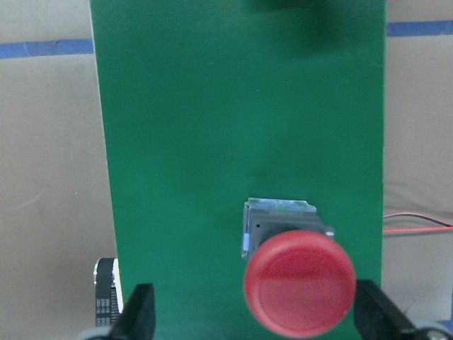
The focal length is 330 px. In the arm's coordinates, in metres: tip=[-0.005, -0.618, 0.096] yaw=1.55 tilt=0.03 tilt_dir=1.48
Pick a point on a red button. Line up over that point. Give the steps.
Red button: at (299, 280)
Spot straight below the gripper: (252, 288)
Gap right in the image ≈ 0.017 m
Gap up in the image ≈ 0.017 m
Image right, in the arm's axes = (cos(yaw), sin(yaw)) = (cos(1.55), sin(1.55)) = (0.021, 1.000)
Image up, in the arm's axes = (-sin(yaw), cos(yaw)) = (-1.000, 0.021)
Move = gap right · image right + gap up · image up = 0.017 · (0.021, 1.000) + 0.017 · (-1.000, 0.021) = (-0.017, 0.017) m
New position = tip + move = (-0.005, -0.618) + (-0.017, 0.017) = (-0.022, -0.601) m
Distance to move = √((-0.017)² + 0.017²) = 0.024 m
Lined up already (within 0.02 m)? 0.024 ≥ 0.02, so no
